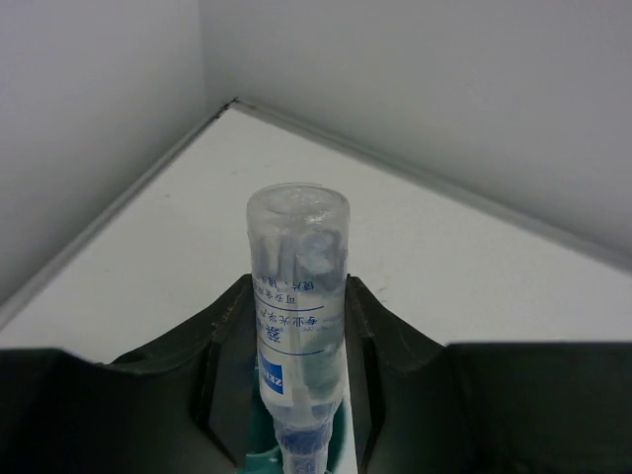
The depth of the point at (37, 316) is 16.1in.
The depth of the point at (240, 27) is 23.8in.
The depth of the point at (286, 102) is 26.4in.
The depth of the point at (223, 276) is 18.8in.
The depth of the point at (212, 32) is 24.8in.
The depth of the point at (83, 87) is 18.7in.
